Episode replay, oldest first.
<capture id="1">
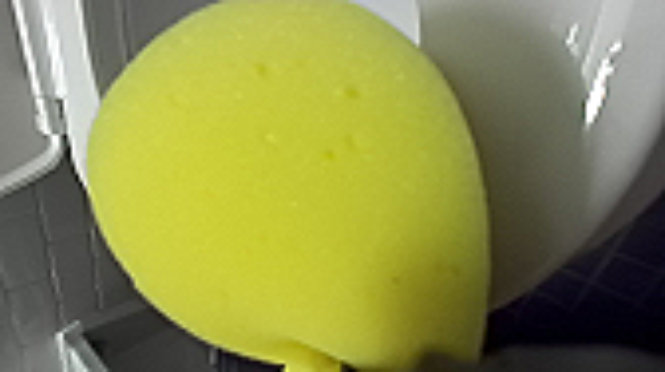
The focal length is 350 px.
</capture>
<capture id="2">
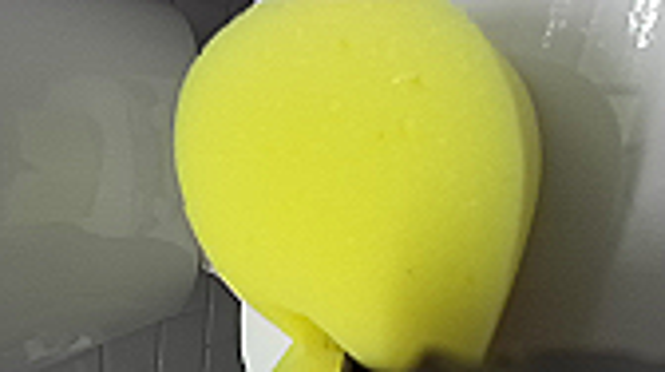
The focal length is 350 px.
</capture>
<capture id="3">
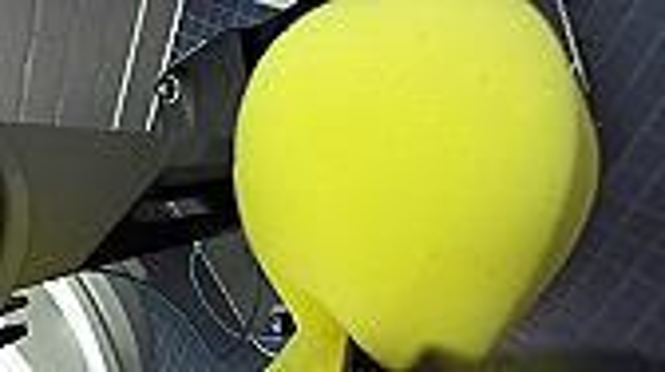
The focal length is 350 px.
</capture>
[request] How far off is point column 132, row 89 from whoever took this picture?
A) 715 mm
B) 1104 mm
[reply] B) 1104 mm
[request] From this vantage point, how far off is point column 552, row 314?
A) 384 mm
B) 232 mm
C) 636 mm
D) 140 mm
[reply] C) 636 mm
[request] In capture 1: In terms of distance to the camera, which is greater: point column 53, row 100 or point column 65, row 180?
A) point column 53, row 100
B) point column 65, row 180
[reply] B) point column 65, row 180
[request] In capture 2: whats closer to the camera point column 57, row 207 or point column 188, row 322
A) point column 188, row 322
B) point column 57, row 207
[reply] B) point column 57, row 207
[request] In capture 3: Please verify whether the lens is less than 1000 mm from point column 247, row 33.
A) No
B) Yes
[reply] B) Yes
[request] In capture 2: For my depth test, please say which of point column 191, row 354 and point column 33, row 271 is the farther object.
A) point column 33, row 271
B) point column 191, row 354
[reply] B) point column 191, row 354
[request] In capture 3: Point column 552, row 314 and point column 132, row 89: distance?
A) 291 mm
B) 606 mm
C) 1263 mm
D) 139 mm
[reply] C) 1263 mm
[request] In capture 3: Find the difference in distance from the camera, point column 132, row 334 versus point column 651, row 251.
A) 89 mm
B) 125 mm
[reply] A) 89 mm
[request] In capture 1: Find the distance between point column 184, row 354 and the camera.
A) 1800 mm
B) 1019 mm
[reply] B) 1019 mm
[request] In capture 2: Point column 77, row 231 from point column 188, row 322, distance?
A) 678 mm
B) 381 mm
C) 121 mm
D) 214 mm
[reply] B) 381 mm
